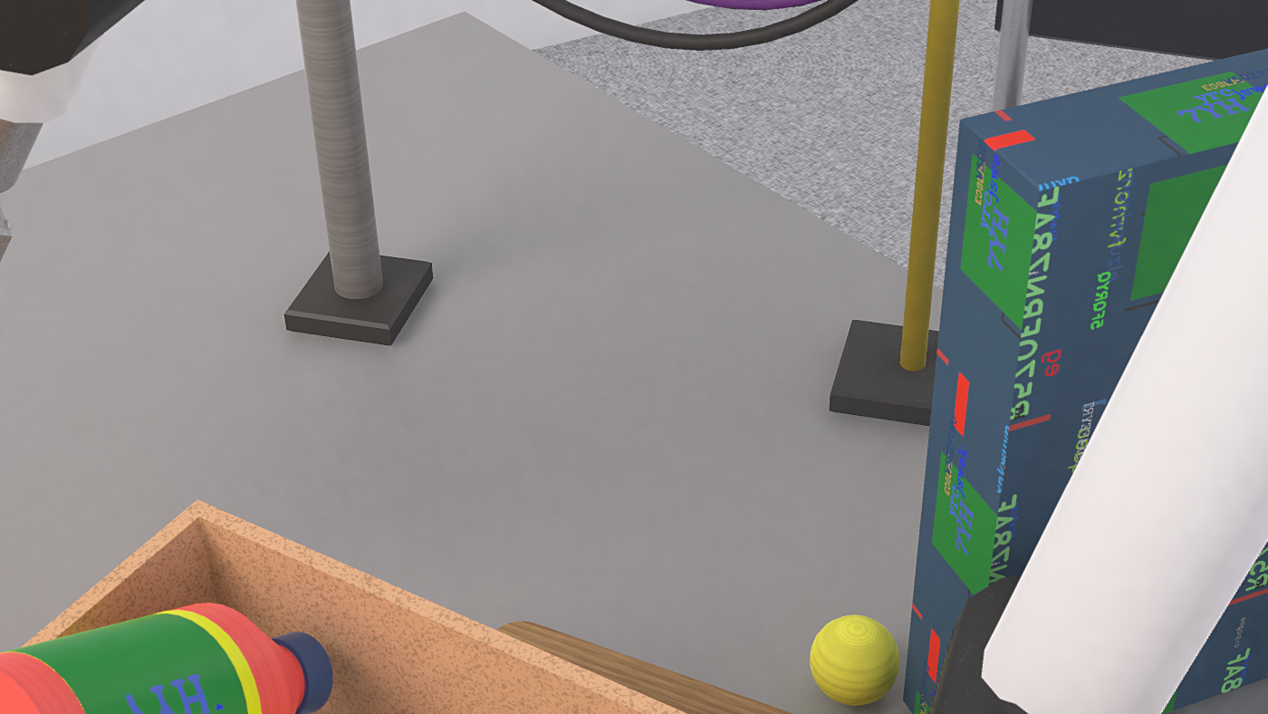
Are the camera and the ball at x=854, y=660 separated by more than 42 inches?
1. Yes
2. No
2
Now find how far pixel x=874, y=423 is from the ball at x=854, y=660.
1. 17.5 inches
2. 8.4 inches
2
Less than 98 inches from the camera: is that where pixel x=603, y=50 is?
1. Yes
2. No
2
What depth does the camera see pixel x=868, y=692 at?
1. 32.3 inches
2. 19.6 inches
1
